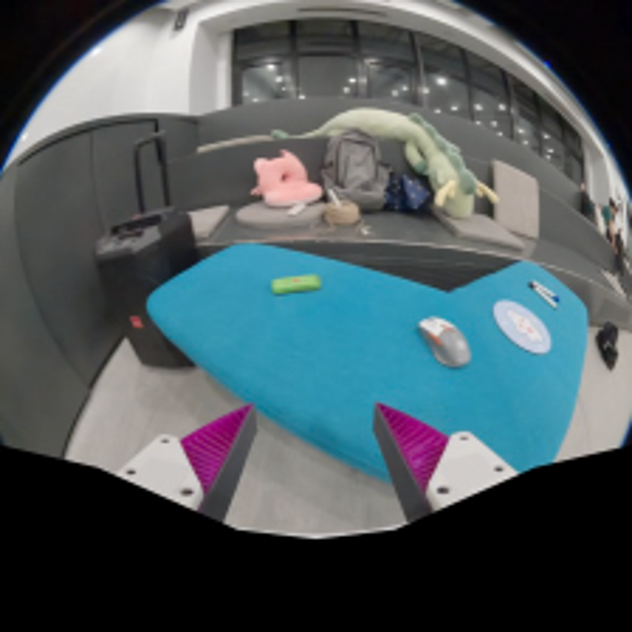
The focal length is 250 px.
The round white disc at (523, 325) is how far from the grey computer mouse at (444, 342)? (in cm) The grey computer mouse at (444, 342) and the round white disc at (523, 325) sit about 29.8 centimetres from each other.
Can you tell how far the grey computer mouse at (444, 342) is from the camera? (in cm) The z-distance from the camera to the grey computer mouse at (444, 342) is 39.4 centimetres.
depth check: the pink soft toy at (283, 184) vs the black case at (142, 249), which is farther As for the pink soft toy at (283, 184) and the black case at (142, 249), the farther away is the pink soft toy.
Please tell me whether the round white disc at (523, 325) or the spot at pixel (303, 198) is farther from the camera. Checking the round white disc at (523, 325) against the spot at pixel (303, 198), the farther from the camera turns out to be the spot at pixel (303, 198).
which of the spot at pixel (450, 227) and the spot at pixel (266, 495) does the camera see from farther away Of the spot at pixel (450, 227) and the spot at pixel (266, 495), the more remote from the camera is the spot at pixel (450, 227).
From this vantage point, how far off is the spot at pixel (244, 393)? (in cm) From where the picture was taken, the spot at pixel (244, 393) is about 39.0 centimetres away.
